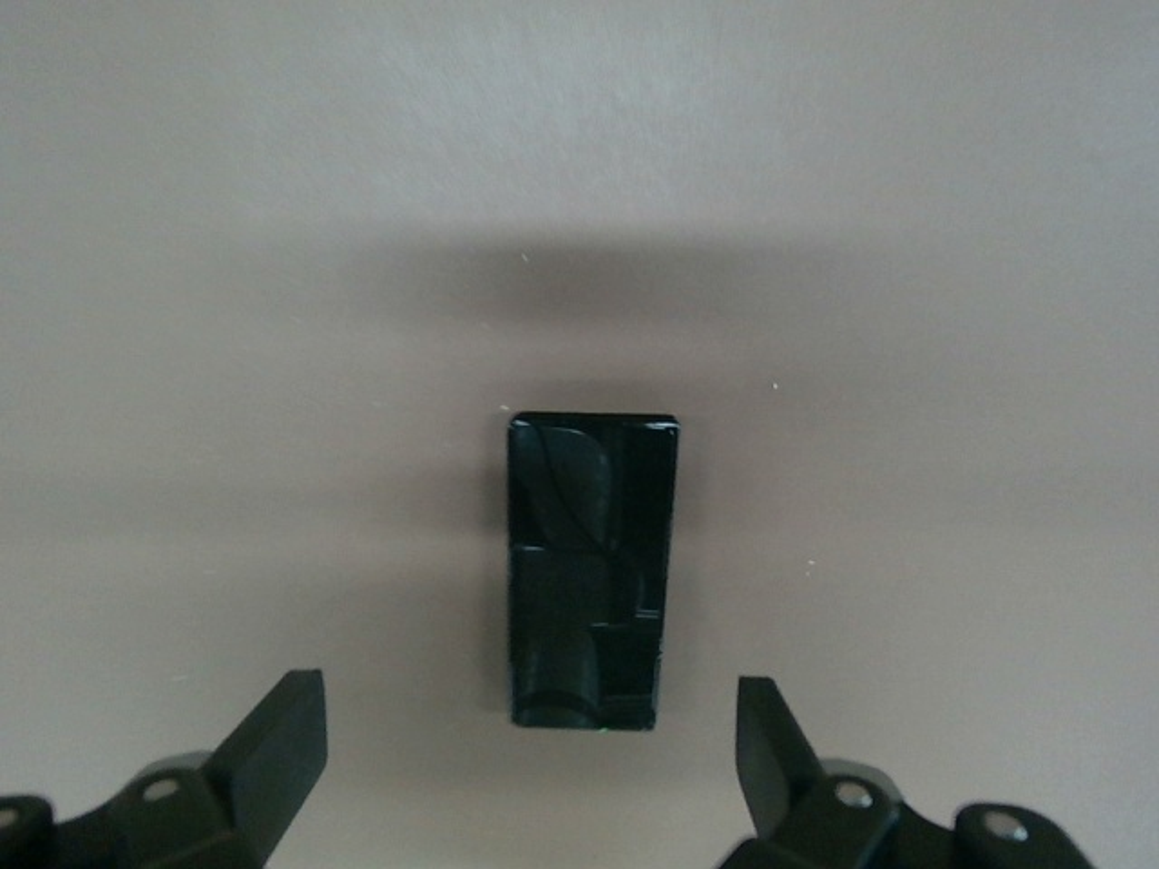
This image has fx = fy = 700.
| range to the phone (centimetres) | 31 |
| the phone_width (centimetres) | 7 |
